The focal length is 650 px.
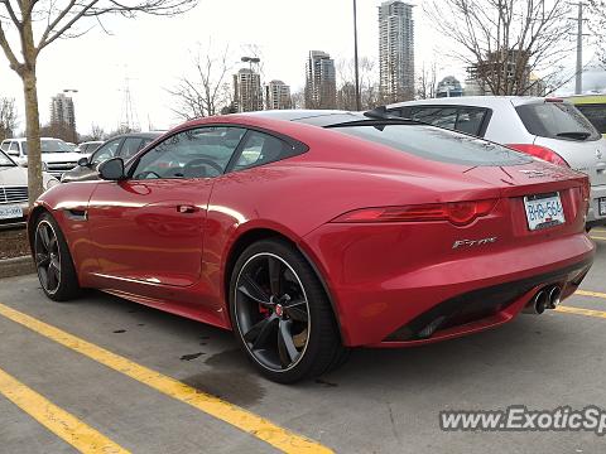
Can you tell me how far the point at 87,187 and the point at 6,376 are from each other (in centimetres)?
163

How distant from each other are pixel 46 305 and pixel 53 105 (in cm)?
6123

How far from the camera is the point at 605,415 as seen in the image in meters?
2.74

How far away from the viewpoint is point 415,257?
2806 mm

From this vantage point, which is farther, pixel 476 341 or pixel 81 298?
pixel 81 298

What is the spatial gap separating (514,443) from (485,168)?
4.25ft

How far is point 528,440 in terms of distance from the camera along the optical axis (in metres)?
2.57

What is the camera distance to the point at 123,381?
3477mm

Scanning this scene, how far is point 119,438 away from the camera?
111 inches

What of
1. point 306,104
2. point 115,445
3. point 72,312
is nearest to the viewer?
point 115,445

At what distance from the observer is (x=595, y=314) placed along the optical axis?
4196 millimetres

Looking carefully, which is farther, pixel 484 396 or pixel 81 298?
pixel 81 298

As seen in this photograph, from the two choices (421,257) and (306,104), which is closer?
(421,257)

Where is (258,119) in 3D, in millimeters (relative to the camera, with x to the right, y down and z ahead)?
(-257, -622, 3781)

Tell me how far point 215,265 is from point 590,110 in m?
6.27

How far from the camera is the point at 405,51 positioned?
29263 millimetres

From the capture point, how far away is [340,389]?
3.21 meters

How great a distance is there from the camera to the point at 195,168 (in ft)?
12.8

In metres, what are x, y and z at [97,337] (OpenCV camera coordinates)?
(-1.32, 0.71, 4.30)

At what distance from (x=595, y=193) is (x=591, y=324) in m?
2.24

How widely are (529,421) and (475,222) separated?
0.88 metres

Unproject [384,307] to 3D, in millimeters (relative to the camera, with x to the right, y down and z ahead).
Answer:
(357, 351, 2845)

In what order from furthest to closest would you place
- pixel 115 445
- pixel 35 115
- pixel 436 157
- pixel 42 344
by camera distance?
1. pixel 35 115
2. pixel 42 344
3. pixel 436 157
4. pixel 115 445
